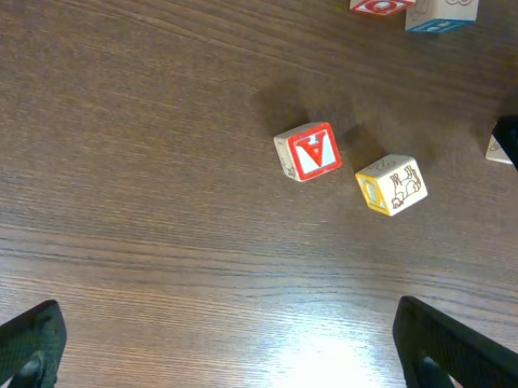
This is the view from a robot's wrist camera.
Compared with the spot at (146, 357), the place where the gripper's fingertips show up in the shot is higher.
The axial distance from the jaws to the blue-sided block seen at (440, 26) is 18.8 centimeters.
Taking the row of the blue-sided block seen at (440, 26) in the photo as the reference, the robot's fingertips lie below it.
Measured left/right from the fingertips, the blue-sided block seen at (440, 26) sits 14.0 centimeters to the right.
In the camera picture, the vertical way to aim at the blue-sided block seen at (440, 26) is up.
